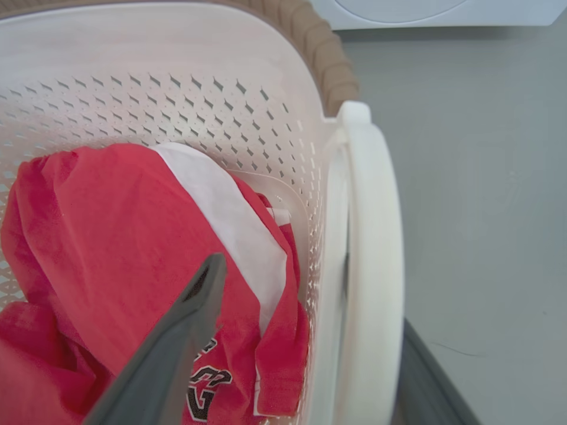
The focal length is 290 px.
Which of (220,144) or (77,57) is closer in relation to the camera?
(77,57)

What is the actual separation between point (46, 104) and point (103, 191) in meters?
0.062

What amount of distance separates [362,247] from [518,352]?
0.228 meters

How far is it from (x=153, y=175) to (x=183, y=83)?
63 mm

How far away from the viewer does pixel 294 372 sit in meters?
0.151

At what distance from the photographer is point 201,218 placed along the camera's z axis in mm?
168

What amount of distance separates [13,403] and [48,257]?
8.1cm

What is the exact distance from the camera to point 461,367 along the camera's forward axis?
0.668 feet

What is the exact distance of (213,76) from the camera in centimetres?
13.3

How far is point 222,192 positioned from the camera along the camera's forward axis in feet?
0.588

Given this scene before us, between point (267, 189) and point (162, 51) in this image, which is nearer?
point (162, 51)

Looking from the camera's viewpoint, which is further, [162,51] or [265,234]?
[265,234]

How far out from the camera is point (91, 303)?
154 millimetres

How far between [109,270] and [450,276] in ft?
0.740

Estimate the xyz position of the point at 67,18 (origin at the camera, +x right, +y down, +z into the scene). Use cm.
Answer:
(-9.2, -8.3, 11.7)

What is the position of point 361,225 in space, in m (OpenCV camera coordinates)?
(0.015, 0.002, 0.056)

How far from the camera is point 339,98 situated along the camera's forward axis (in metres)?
0.076

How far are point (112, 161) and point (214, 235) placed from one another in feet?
0.286

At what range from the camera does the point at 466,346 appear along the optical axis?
0.205 m

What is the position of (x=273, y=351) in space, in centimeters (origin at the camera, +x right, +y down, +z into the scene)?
(-0.5, 7.5, 15.6)

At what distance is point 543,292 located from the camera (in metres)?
0.202
